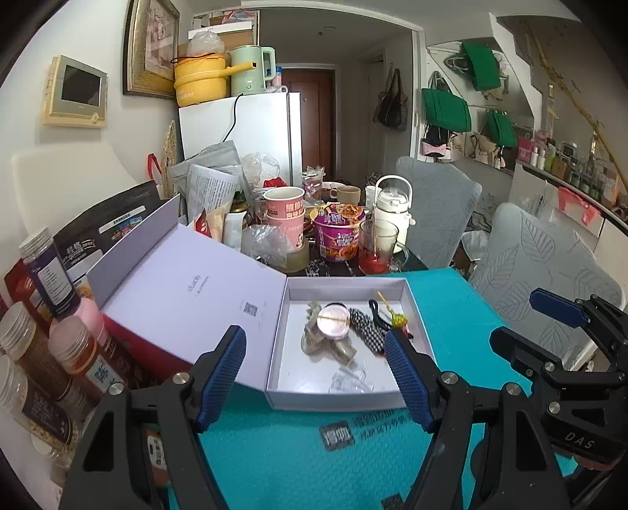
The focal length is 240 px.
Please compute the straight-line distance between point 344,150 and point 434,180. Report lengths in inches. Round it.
118 inches
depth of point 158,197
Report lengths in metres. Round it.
0.32 metres
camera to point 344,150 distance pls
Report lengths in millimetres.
3397 millimetres
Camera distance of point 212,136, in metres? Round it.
0.80 metres
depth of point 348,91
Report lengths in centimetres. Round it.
278 centimetres
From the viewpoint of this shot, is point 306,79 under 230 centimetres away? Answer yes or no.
no
